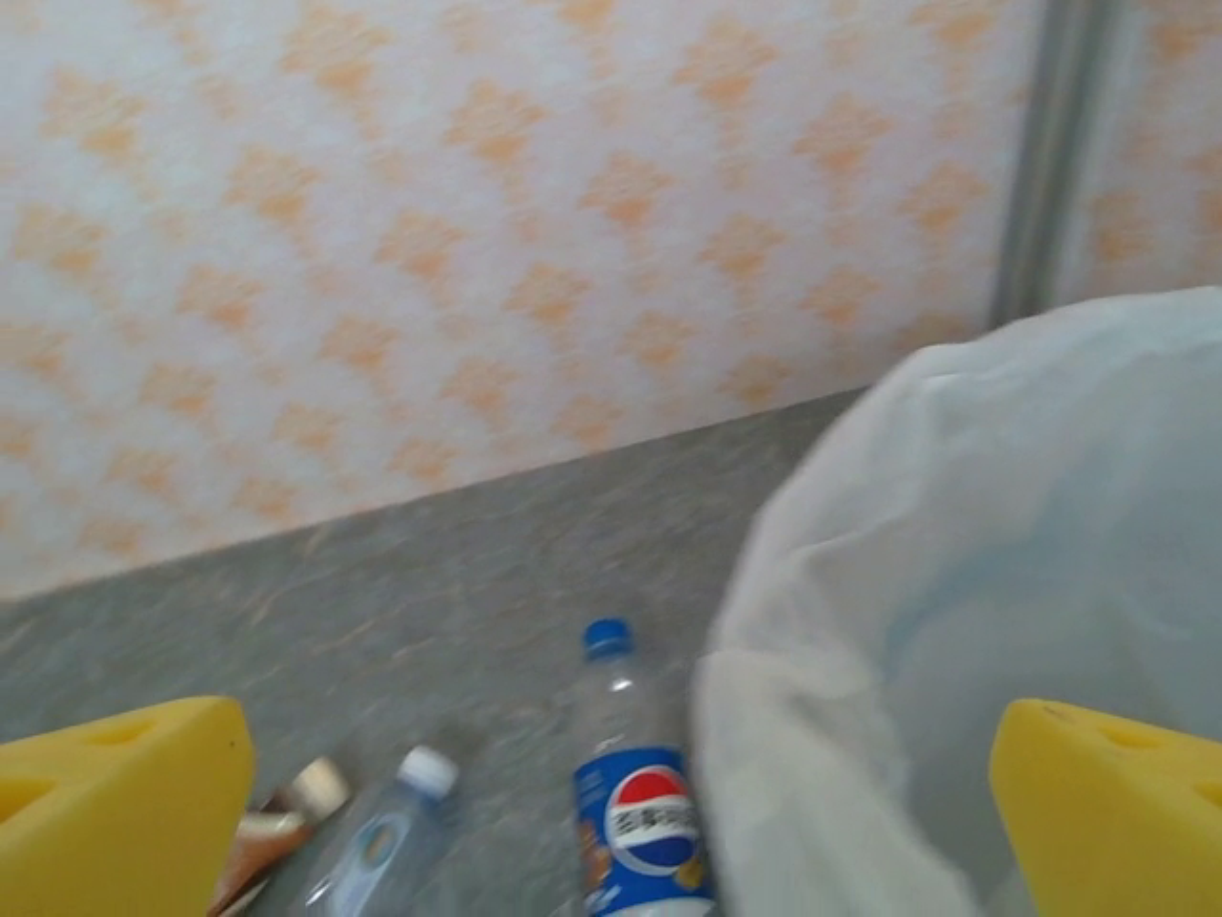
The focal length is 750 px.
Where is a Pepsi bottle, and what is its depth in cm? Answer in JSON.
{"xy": [638, 831], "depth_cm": 37.5}
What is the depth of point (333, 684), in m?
0.54
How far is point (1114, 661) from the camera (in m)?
0.31
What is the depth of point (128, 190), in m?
0.45
